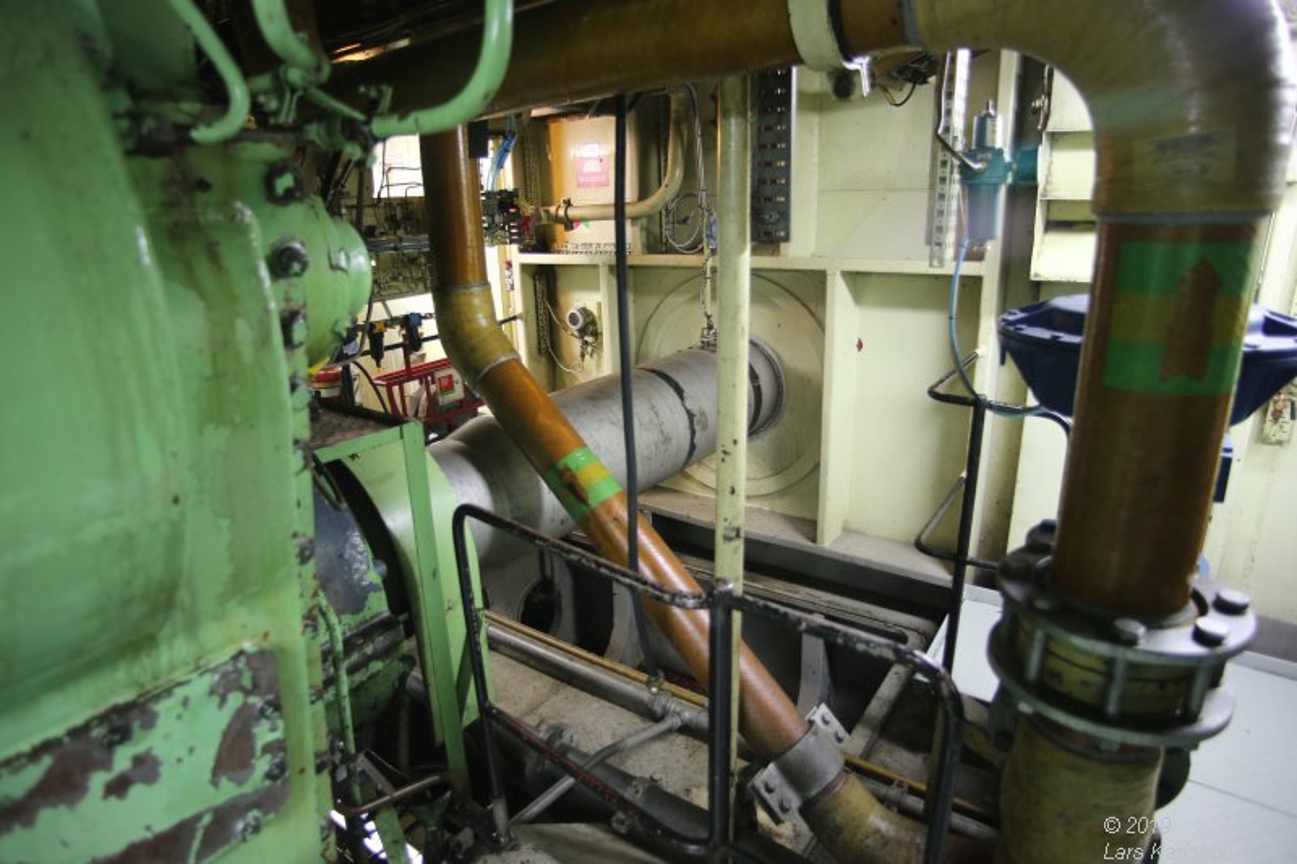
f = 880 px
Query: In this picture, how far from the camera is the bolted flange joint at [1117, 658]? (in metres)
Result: 1.22 m
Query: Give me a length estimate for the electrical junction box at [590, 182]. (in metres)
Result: 0.61 m
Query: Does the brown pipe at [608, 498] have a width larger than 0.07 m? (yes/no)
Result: Yes
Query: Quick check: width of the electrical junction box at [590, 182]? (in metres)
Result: 0.39 m
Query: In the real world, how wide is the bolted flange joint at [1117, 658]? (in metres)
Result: 0.34 m
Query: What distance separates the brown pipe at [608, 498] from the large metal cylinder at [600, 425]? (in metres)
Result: 0.60 m
